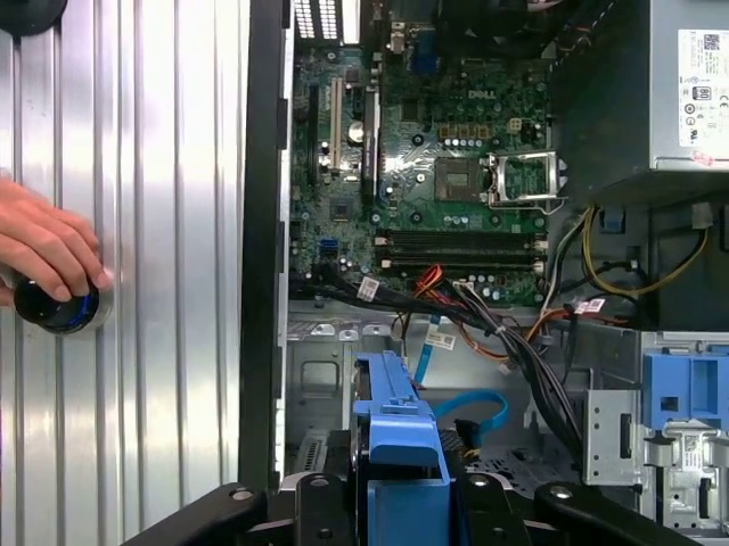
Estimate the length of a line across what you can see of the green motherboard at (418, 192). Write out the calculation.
Real span ~ 20.7 cm
Edges: (416, 277), (423, 59)
Apparent span = sqrt((423 - 416)**2 + (277 - 59)**2) = 218 px
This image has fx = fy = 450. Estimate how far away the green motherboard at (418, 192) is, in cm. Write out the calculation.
Distance from the camera = focal length * real span / apparent span = 450 * 20.7 / 218 = 42.7 cm
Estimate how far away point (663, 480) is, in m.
0.28
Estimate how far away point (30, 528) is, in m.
0.43
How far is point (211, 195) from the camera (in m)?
0.44
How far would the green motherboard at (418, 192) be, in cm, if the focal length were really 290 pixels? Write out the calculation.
Distance from the camera = focal length * real span / apparent span = 290 * 20.7 / 218 = 27.5 cm
